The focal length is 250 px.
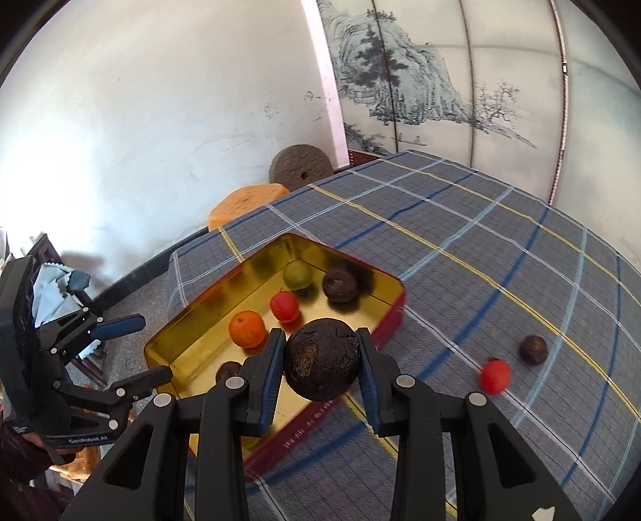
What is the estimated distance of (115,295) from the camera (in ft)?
4.569

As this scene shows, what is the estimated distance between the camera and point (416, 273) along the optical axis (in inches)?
11.45

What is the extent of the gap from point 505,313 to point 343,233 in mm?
258

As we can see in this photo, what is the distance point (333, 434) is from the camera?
0.177 m

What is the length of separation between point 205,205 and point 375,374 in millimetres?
1704

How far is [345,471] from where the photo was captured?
150 mm

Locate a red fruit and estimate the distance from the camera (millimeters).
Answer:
[495, 376], 158 millimeters

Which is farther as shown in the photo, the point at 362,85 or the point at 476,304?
the point at 362,85

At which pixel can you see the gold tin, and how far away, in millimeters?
(192, 317), 259 millimeters

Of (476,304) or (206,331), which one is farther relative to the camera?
(206,331)

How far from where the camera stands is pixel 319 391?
0.092 metres

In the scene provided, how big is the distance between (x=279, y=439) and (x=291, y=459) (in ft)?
0.151

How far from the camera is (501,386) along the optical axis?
0.152 metres

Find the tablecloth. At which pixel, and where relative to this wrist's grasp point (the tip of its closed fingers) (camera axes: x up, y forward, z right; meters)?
(501, 248), offset (0.072, 0.161, 0.268)

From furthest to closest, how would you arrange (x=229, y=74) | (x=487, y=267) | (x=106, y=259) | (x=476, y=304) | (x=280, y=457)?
(x=106, y=259), (x=229, y=74), (x=487, y=267), (x=476, y=304), (x=280, y=457)

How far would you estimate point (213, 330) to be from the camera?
11.14 inches

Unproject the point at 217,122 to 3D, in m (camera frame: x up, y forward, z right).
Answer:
(0.929, 1.232, -0.629)

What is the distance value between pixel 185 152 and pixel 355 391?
5.217 ft

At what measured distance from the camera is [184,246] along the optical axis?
454 mm

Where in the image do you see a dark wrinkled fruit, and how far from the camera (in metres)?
(322,365), 0.092 metres

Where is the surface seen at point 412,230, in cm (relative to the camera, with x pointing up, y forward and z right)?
(6.4, 35.5, 14.3)
